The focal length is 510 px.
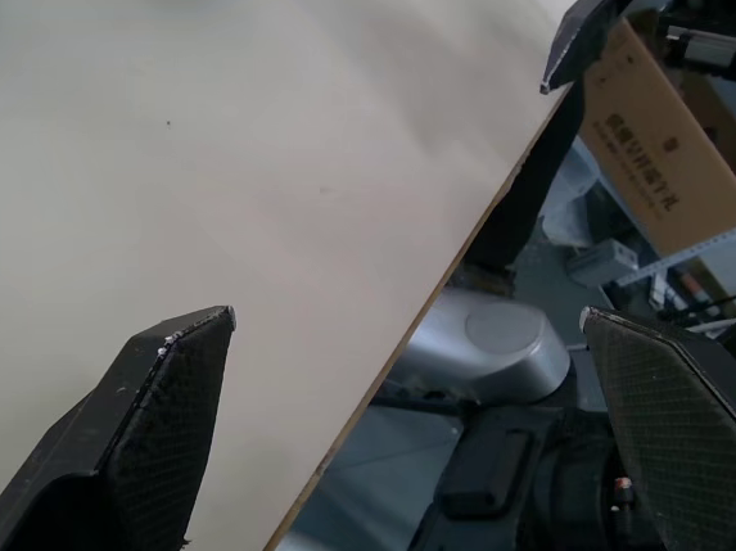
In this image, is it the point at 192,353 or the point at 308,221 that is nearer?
the point at 192,353

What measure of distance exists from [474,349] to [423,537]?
0.475 ft

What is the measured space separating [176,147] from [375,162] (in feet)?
0.26

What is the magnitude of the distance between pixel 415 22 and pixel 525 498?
0.26 metres

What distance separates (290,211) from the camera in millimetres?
165

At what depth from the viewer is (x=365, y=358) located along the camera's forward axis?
0.516 ft

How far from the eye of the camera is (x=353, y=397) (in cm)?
14.8

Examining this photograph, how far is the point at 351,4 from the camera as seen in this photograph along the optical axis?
0.23 meters

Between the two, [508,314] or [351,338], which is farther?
[508,314]

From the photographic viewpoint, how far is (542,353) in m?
0.38

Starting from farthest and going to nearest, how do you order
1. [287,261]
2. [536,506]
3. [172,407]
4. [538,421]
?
1. [538,421]
2. [536,506]
3. [287,261]
4. [172,407]

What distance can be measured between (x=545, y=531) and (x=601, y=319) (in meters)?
0.21

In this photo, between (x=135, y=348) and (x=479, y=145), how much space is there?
0.686 feet

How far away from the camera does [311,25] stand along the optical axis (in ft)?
0.68

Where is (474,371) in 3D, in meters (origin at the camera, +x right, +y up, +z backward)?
(0.080, -0.072, -0.377)

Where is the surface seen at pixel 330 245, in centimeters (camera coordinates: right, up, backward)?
(-1.2, 1.0, -16.8)

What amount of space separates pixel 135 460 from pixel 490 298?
14.84 inches

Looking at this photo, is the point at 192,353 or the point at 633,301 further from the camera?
the point at 633,301

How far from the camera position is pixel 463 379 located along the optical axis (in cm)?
38.3

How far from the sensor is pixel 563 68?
196mm

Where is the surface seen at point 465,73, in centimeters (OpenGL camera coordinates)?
(5.1, 10.6, -26.7)

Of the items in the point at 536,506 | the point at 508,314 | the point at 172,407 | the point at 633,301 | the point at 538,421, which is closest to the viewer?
the point at 172,407

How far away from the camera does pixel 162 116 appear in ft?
0.50
